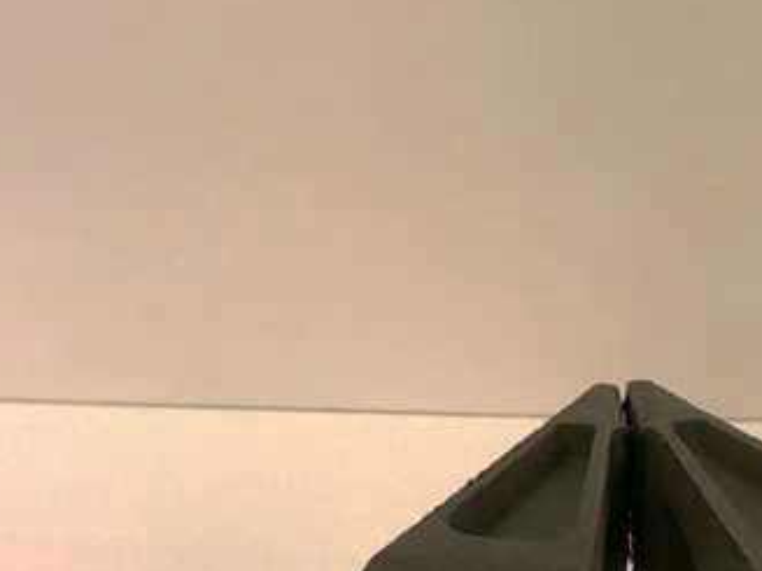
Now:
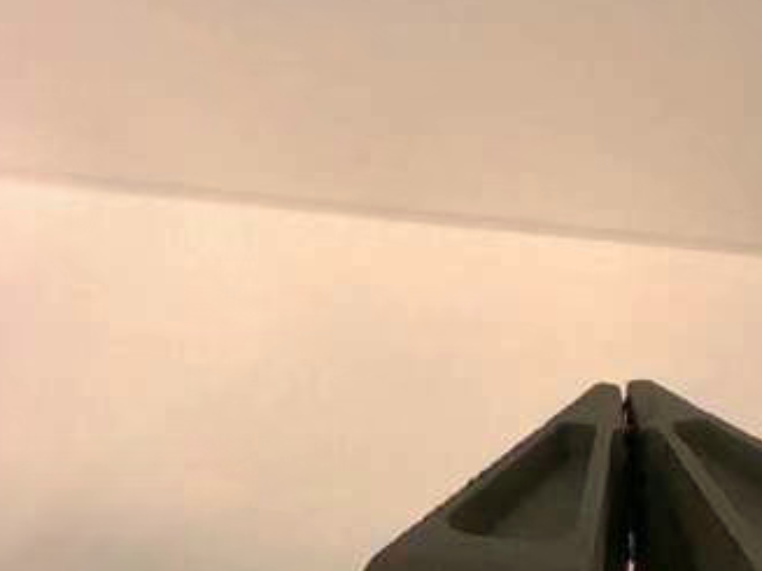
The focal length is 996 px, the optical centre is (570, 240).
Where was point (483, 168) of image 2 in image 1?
[276, 353]
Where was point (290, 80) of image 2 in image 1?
[68, 274]
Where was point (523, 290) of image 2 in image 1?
[320, 475]
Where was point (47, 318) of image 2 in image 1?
out of view
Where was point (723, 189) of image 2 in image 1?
[515, 359]
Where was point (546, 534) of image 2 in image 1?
on the gripper
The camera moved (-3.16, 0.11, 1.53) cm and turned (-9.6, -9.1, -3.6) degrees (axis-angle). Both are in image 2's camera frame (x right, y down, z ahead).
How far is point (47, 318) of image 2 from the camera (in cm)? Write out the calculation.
Match in image 1: out of view, so can't triangulate
Depth by eye ≈ 66.8 cm
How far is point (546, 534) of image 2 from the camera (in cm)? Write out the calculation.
Match in image 1: it moves with the camera, so can't triangulate
Depth by eye ≈ 8.9 cm
